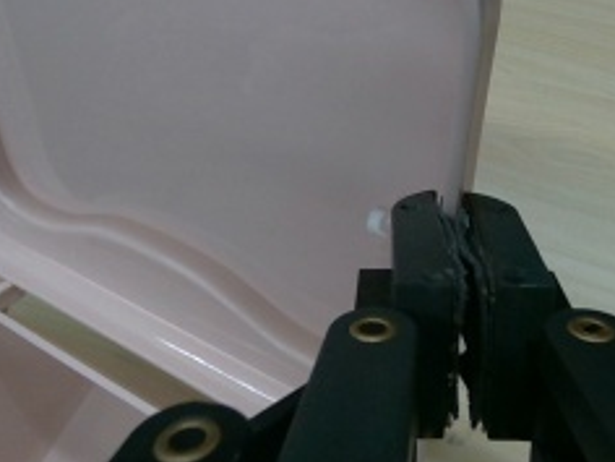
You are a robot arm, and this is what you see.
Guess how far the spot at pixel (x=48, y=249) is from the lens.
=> 25.8 cm
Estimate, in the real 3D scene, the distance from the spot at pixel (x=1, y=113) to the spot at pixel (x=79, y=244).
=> 6.0 cm
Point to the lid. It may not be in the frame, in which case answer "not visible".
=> (x=241, y=87)
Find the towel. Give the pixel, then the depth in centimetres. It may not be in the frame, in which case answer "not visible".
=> not visible
